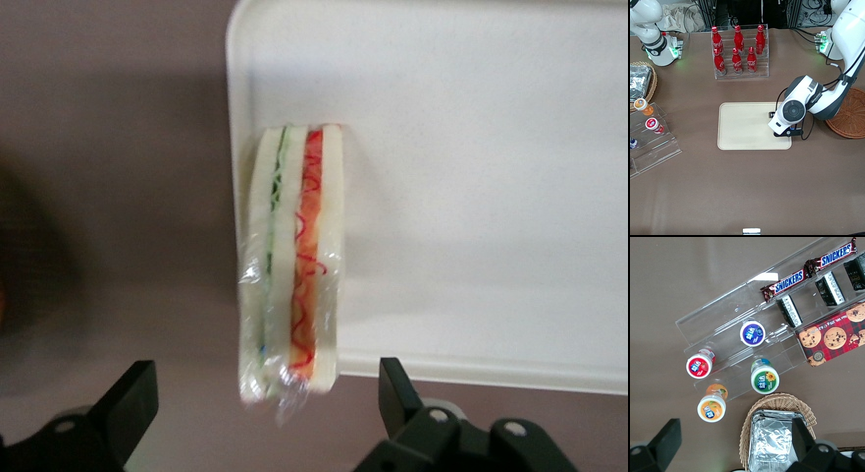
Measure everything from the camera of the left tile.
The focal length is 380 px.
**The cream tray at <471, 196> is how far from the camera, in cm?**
24.2 cm

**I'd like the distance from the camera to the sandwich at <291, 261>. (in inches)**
7.1 in

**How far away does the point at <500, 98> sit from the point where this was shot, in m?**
0.213 m

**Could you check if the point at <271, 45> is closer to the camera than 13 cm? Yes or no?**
No

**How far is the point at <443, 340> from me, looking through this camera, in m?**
0.301 m

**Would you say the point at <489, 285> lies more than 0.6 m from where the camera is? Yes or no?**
No

